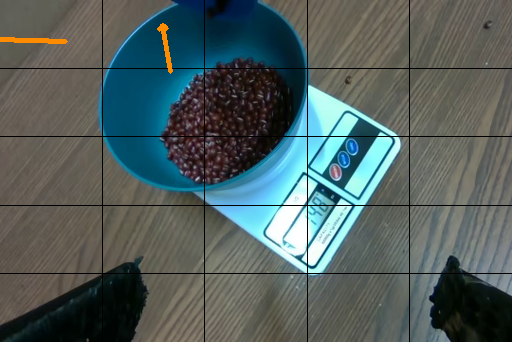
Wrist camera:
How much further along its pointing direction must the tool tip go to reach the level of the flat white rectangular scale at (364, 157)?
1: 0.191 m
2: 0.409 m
1
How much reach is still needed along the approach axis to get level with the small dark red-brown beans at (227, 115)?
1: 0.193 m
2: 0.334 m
1
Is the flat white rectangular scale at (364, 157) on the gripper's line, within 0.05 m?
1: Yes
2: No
2
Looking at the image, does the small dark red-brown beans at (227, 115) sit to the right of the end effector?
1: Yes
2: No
2
